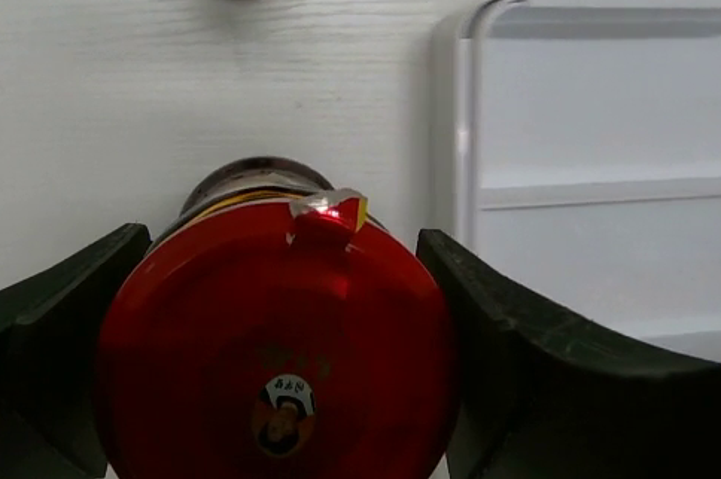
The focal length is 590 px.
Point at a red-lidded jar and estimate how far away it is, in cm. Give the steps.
Pixel: (276, 363)
Edge pixels: (99, 342), (455, 342)
Apparent size = 455 − 99 = 356 px
Actual size ≈ 6.1 cm
Depth = focal length × actual size / apparent size = 590 × 6.1 / 356 = 10.1 cm
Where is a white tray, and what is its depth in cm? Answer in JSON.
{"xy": [614, 128], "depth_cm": 27.6}
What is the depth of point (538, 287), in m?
0.282
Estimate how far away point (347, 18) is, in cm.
26.5
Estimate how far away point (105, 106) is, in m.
0.258
